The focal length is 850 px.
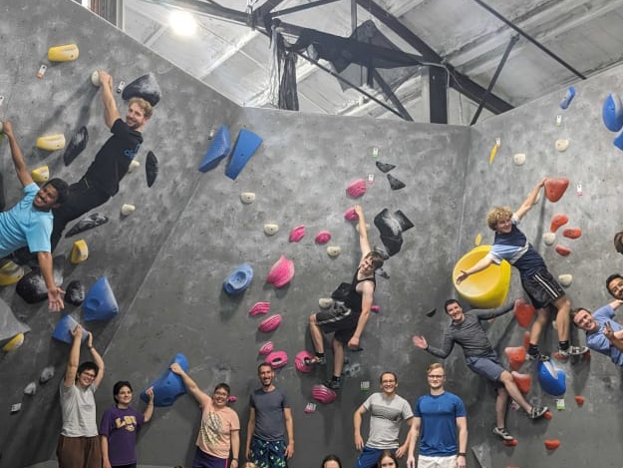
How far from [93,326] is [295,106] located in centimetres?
294

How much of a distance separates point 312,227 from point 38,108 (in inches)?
100

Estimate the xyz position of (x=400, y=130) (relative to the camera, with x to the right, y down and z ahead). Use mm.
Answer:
(705, -820, 6722)

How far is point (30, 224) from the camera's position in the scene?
4.66 meters

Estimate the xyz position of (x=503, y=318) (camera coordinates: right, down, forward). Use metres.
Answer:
(1.45, 0.64, 6.32)

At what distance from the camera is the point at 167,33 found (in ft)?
33.9

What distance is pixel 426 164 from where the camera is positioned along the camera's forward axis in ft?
22.2

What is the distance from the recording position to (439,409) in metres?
5.64

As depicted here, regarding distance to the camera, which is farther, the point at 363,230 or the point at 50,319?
the point at 363,230

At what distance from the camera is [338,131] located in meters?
6.58

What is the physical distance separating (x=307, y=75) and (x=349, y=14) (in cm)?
138

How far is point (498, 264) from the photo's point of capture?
20.5 feet

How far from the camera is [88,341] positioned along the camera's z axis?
19.1 ft

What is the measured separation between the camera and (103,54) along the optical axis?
15.6 ft

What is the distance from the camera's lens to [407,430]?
6241 millimetres

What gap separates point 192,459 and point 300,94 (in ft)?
17.6

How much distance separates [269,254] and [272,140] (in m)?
0.87

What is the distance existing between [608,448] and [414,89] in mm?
4956

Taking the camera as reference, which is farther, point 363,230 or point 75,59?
point 363,230

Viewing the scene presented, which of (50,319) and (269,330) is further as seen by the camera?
(269,330)

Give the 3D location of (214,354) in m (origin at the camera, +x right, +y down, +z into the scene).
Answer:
(-0.74, 0.92, 6.44)
